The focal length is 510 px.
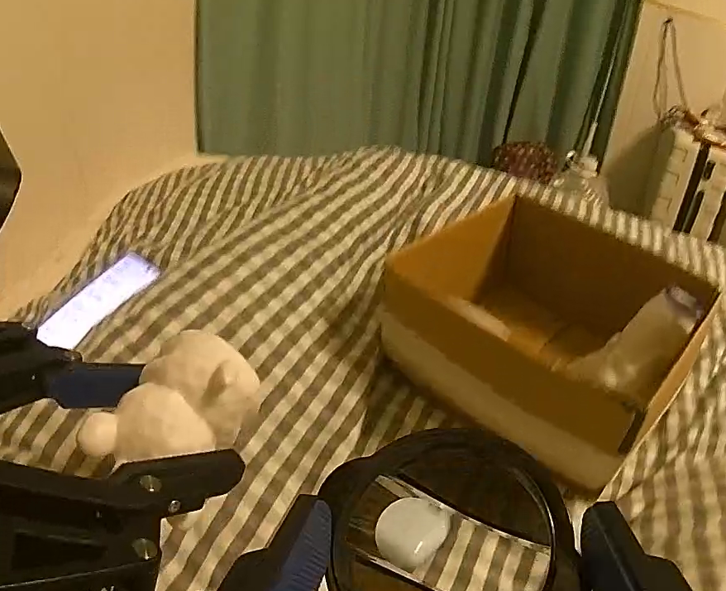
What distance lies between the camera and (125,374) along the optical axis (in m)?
0.192

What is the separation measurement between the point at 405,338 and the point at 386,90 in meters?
1.820

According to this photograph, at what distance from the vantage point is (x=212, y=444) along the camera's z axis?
0.175 meters

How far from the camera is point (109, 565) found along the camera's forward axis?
0.100 metres

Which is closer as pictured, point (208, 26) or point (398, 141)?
point (208, 26)

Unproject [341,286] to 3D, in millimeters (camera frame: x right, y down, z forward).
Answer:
(-19, -8, 448)

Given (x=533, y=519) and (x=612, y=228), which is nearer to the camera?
(x=533, y=519)

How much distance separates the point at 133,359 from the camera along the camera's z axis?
0.303 m

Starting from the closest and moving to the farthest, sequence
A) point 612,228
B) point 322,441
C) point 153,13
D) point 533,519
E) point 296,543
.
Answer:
point 296,543 < point 533,519 < point 322,441 < point 612,228 < point 153,13

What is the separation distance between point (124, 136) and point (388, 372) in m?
0.660

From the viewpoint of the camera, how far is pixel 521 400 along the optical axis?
0.321 m

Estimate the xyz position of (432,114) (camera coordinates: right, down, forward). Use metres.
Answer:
(0.304, -0.888, 2.373)

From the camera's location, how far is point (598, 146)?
2.169 metres

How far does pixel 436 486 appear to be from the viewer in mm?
125

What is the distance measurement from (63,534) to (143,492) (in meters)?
0.031

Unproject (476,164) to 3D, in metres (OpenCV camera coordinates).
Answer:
(0.559, -0.683, 2.523)

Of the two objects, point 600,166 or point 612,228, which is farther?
point 600,166

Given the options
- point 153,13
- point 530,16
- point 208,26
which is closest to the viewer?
point 153,13

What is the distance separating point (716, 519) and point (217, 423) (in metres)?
0.294

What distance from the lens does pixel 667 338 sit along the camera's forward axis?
1.062 feet

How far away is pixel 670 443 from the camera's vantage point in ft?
1.156

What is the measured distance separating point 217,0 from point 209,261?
82.8 centimetres

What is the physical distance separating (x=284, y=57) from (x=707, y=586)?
4.575 feet
